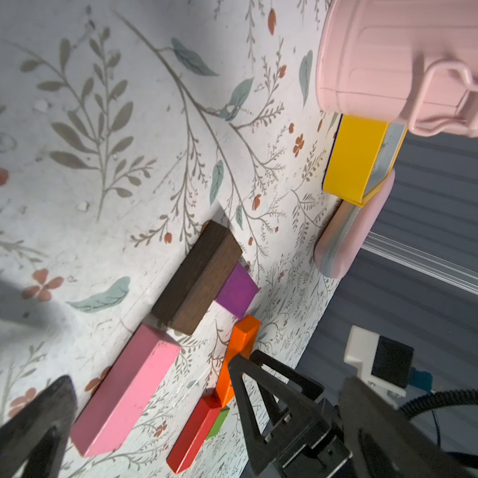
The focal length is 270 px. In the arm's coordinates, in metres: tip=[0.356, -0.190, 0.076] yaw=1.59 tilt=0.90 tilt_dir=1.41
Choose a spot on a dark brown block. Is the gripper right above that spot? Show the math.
Dark brown block: at (193, 287)
Spot straight below the gripper: (114, 307)
Offset right in the image ≈ 0.037 m
Offset up in the image ≈ -0.006 m (measured parallel to the ground, though from here the point appears above the landing spot)
Image right, in the arm's axes = (cos(yaw), sin(yaw)) = (cos(1.59), sin(1.59)) = (-0.019, 1.000)
Image up, in the arm's axes = (-sin(yaw), cos(yaw)) = (-1.000, -0.019)
Move = offset right × image right + offset up × image up = 0.037 × (-0.019, 1.000) + (-0.006) × (-1.000, -0.019) = (0.005, 0.037) m
Goal = tip + move = (0.356, -0.190) + (0.005, 0.037) = (0.361, -0.153) m
Distance to move = √(0.005² + 0.037²) = 0.037 m
Lined up (within 0.02 m)? 0.037 ≥ 0.02, so no
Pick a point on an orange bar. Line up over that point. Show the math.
Orange bar: at (246, 327)
Spot straight below the gripper: (114, 307)
Offset right in the image ≈ 0.109 m
Offset up in the image ≈ -0.112 m
Image right, in the arm's axes = (cos(yaw), sin(yaw)) = (cos(1.59), sin(1.59)) = (-0.019, 1.000)
Image up, in the arm's axes = (-sin(yaw), cos(yaw)) = (-1.000, -0.019)
Move = offset right × image right + offset up × image up = 0.109 × (-0.019, 1.000) + (-0.112) × (-1.000, -0.019) = (0.110, 0.111) m
Goal = tip + move = (0.356, -0.190) + (0.110, 0.111) = (0.466, -0.079) m
Distance to move = √(0.110² + 0.111²) = 0.156 m
Lined up before moving (within 0.02 m)? 0.156 ≥ 0.02, so no
